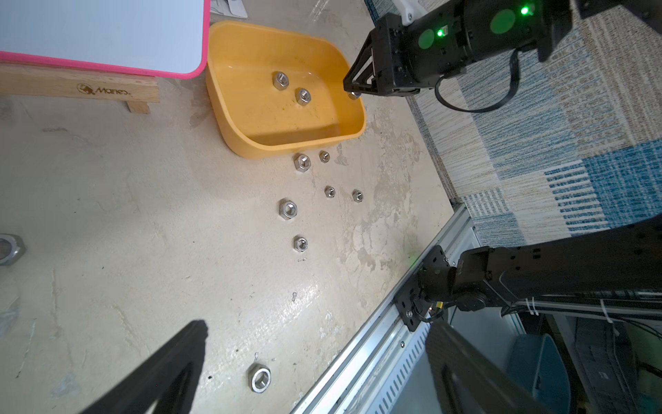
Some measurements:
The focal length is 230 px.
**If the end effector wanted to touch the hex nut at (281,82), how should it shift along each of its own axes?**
left by 6.4 cm, up by 7.8 cm and forward by 36.0 cm

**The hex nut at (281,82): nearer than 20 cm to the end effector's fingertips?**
nope

